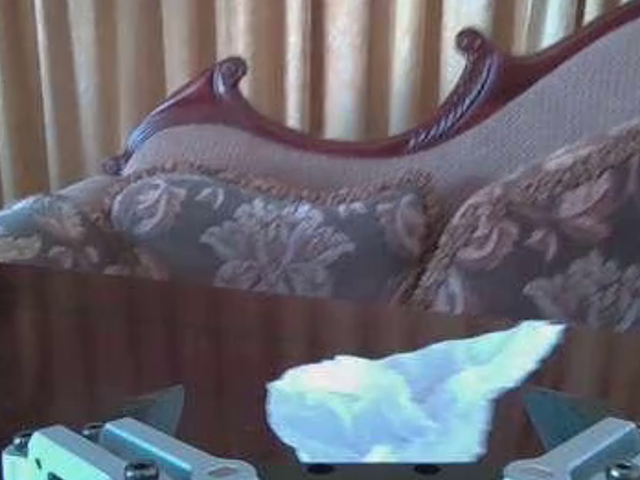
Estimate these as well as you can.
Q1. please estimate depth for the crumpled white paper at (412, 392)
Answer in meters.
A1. Approximately 0.34 meters.

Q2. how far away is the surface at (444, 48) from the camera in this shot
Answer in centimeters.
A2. Its depth is about 209 centimeters.

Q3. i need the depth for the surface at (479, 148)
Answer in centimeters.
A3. The camera is 158 centimeters from the surface at (479, 148).

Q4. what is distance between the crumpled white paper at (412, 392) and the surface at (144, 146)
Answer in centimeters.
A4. About 153 centimeters.

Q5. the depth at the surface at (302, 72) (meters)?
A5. Maybe 2.20 meters.

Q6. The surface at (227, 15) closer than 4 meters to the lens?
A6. Yes

